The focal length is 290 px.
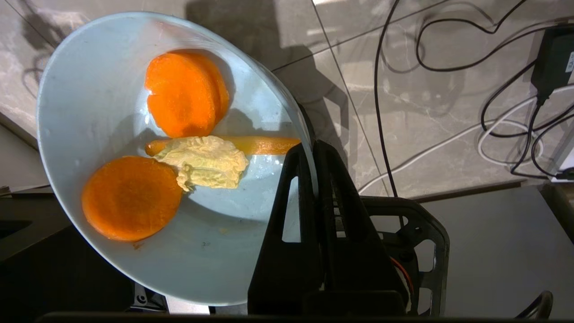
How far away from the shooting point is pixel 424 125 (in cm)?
72.0

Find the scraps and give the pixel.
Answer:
[189, 135]

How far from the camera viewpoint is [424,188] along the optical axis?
2.843 ft

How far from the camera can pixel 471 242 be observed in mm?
733

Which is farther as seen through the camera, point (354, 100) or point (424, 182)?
point (424, 182)

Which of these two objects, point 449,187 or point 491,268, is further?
point 449,187

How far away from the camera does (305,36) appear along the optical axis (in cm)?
60.0

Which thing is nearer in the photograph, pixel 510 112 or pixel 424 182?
pixel 510 112

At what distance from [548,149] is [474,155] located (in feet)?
0.533

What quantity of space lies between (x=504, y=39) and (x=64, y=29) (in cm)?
94.1

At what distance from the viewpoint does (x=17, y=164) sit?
905mm

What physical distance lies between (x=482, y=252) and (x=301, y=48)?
0.652m

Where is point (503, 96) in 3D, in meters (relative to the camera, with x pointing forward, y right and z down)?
(0.639, 0.477, -0.149)

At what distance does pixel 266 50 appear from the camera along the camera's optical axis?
63.2 cm

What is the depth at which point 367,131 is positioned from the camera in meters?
0.753

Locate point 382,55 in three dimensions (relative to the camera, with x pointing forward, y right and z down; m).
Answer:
(0.610, 0.198, -0.227)

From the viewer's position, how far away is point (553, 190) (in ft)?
2.505

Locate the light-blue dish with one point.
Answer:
(67, 143)

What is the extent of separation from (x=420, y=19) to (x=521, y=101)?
31.4 cm
